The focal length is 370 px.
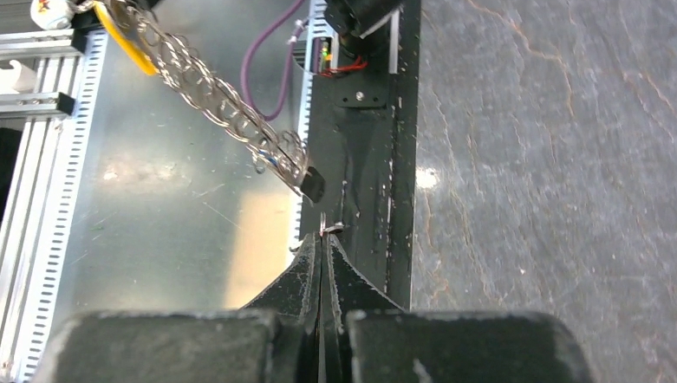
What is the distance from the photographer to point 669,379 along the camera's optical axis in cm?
39.0

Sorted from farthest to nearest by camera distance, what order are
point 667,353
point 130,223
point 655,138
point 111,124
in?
point 111,124
point 130,223
point 655,138
point 667,353

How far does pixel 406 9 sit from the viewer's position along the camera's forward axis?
0.522 metres

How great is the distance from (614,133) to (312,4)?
42.7cm

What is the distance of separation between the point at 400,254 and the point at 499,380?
44.1 centimetres

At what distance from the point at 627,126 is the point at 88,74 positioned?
0.763 metres

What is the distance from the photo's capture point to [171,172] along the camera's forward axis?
527 millimetres

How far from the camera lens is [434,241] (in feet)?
1.489

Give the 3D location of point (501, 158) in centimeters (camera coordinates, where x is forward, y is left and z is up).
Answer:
(46.1, -19.8, 4.0)

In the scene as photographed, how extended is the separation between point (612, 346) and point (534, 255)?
0.118 m

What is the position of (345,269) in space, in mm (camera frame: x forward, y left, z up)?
(102, -2, -21)

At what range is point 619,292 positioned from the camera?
41.2 cm

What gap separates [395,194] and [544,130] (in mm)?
195

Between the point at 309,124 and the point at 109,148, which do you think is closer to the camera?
the point at 309,124

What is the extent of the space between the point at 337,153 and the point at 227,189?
159 mm

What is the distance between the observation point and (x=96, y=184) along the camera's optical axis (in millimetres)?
544

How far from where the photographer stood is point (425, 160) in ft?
1.560

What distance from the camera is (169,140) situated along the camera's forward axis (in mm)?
538

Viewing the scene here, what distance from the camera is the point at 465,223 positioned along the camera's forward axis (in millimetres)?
452

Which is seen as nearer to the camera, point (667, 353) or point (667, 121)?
point (667, 353)

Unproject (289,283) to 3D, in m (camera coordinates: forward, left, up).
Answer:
(0.091, 0.012, -0.023)

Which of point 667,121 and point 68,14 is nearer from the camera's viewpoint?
point 667,121

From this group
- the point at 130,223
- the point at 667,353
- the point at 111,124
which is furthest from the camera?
the point at 111,124
